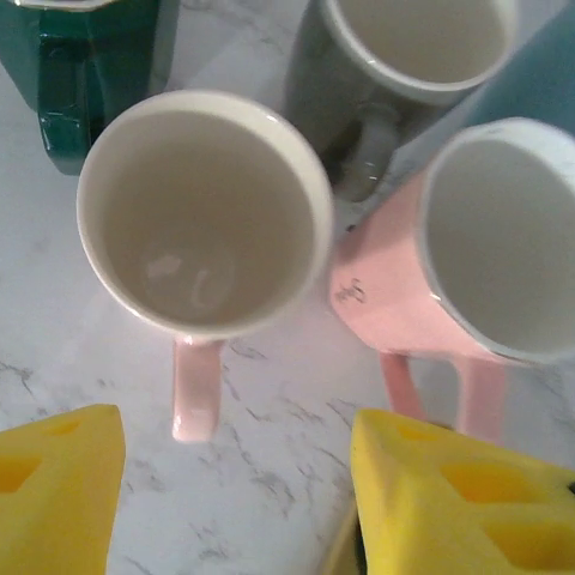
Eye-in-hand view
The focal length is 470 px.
[request] how far from the mug at (484, 266) are the gripper tips right now
Answer in centimetres.
[reply] 13.1 cm
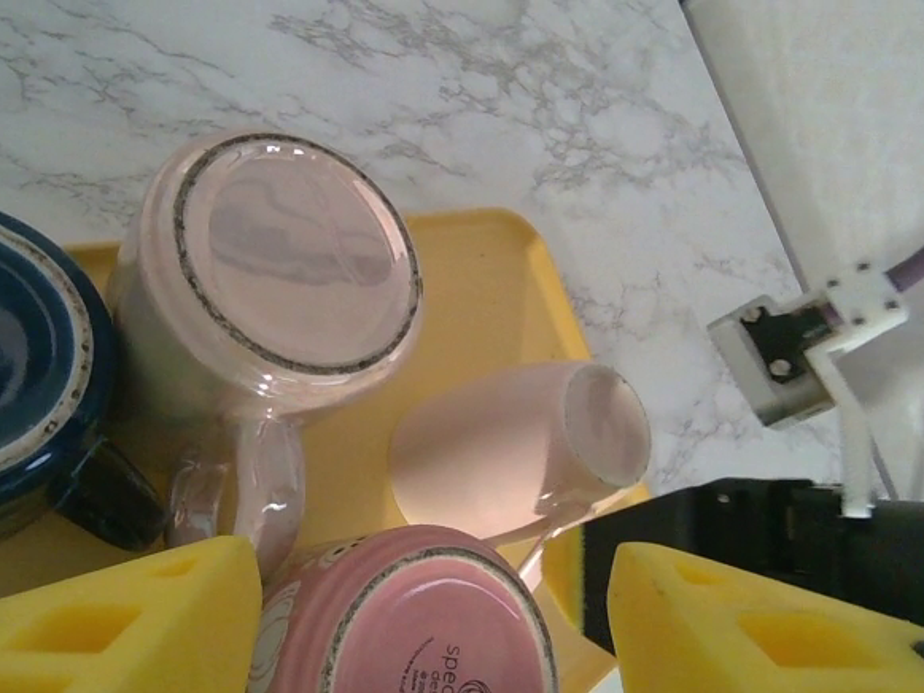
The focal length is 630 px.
[request] how far from the pink ghost-pattern mug at (403, 642) are the gripper tips right now
Answer in centimetres.
[reply] 7.1 cm
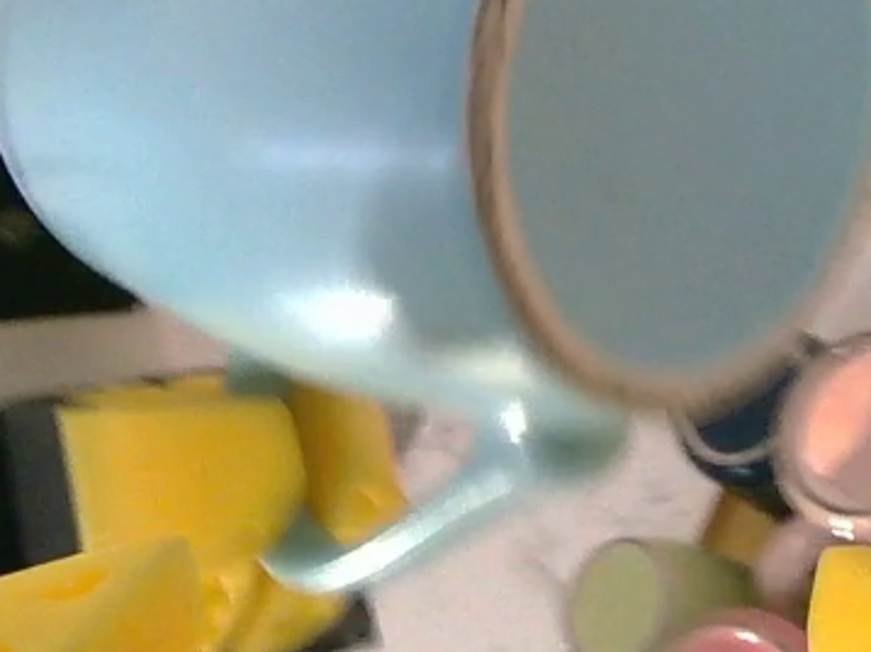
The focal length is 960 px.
[request] how far from the light blue ceramic mug are the gripper tips right now
Answer in centimetres.
[reply] 5.3 cm
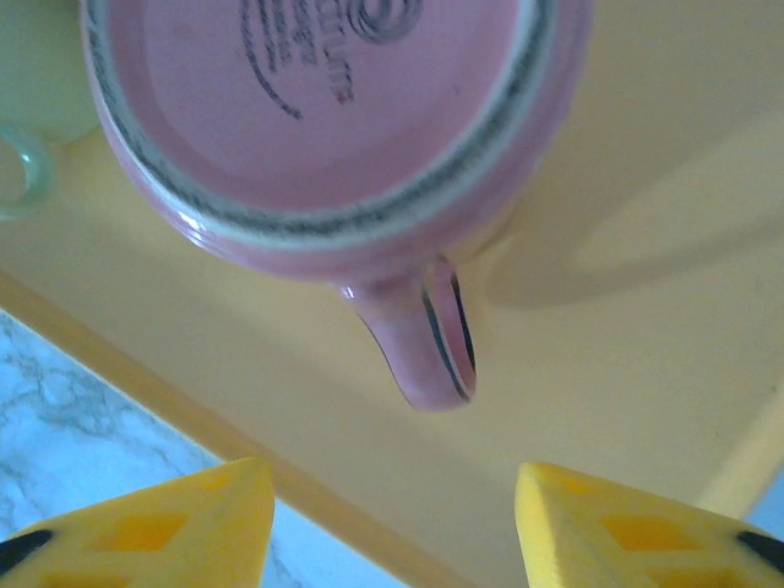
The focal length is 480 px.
[request] how far from the pinkish mug at (320, 140) are the gripper tips right now
Answer in centimetres.
[reply] 6.5 cm
